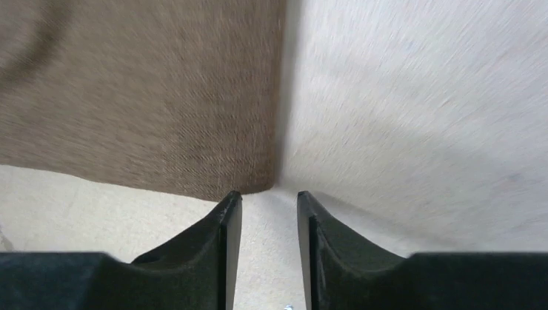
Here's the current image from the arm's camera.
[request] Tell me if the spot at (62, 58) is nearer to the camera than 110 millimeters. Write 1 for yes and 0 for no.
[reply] 0
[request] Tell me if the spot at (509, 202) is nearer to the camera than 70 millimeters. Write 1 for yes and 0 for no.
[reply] 0
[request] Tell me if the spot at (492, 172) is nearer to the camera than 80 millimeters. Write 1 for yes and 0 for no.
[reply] 0
